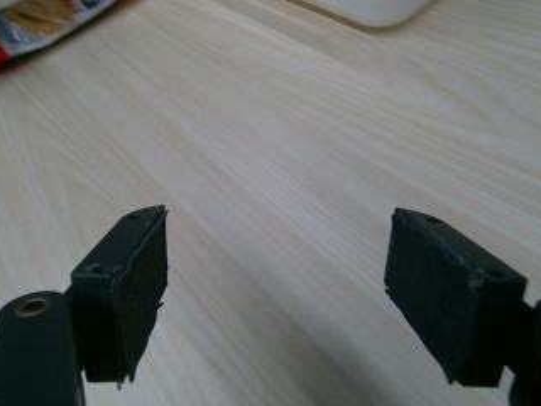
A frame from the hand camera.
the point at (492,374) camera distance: 2.9 inches.
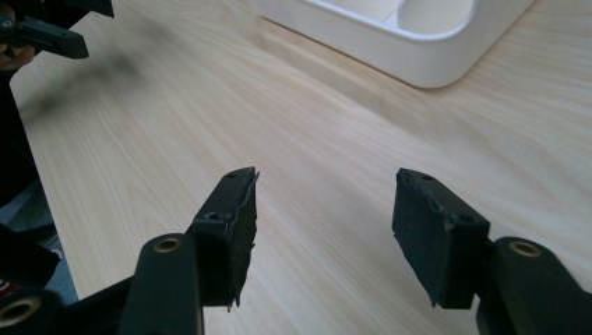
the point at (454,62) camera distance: 6.5 inches.
